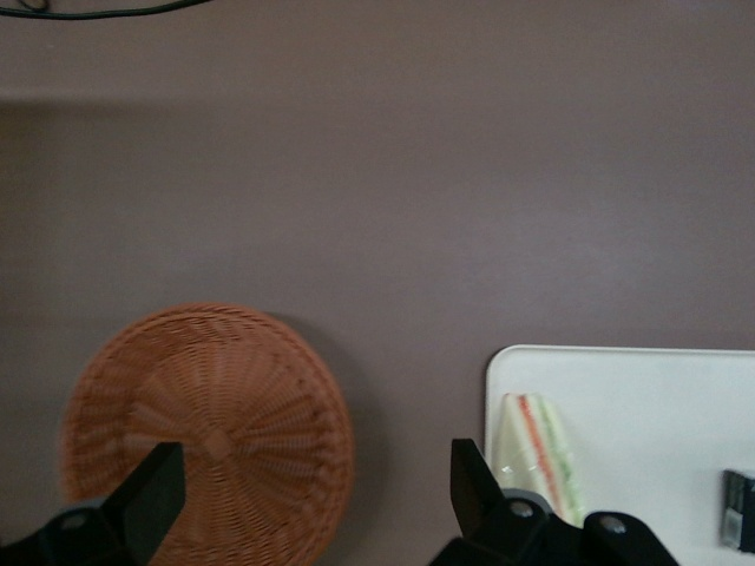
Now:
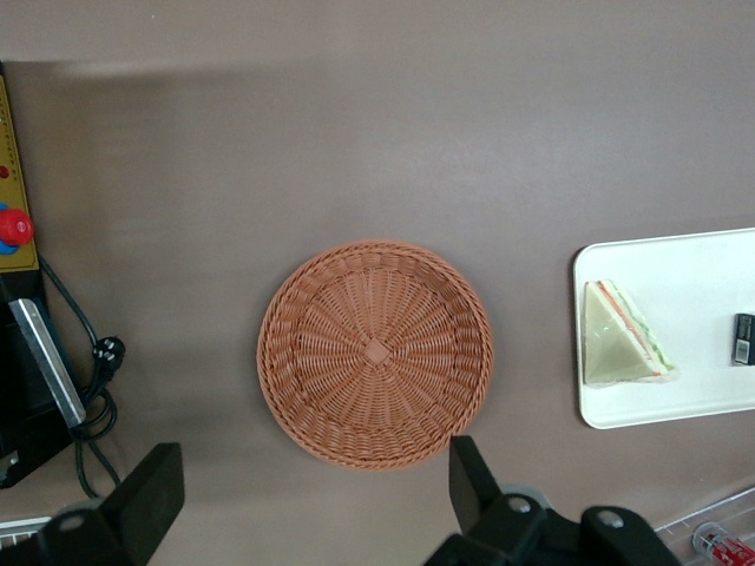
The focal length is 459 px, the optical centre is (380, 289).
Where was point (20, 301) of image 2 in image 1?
out of view
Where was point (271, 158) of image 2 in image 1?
[145, 200]
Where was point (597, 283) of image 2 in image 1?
[519, 397]
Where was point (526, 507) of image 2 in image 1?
on the gripper
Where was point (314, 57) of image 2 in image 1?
[208, 97]
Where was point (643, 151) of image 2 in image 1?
[593, 235]
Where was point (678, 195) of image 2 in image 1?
[641, 295]
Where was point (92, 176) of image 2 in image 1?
out of view
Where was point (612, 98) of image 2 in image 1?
[555, 168]
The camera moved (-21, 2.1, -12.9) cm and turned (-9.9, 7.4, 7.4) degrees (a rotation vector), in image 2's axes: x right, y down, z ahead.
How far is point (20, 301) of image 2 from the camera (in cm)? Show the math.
Match in image 1: out of view, so can't triangulate
Depth by eye ≈ 49.6 cm
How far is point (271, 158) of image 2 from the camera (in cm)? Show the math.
Match in image 1: (145, 200)
Lens distortion: small
Without the rotation = (145, 200) rotated by (9.9, -7.4, -7.4) degrees = (34, 143)
Parallax in x = 34 - 271 = -237 px
Pixels from centre = 34 - 380 = -346 px
Depth = (focal length * move right - pixels from centre * move ahead) / parallax = (459 * (-21) - (-346) * (-12.9)) / (-237) = (-9639 - 4463.4) / (-237) = -14102.4 / (-237) = 59.5 cm
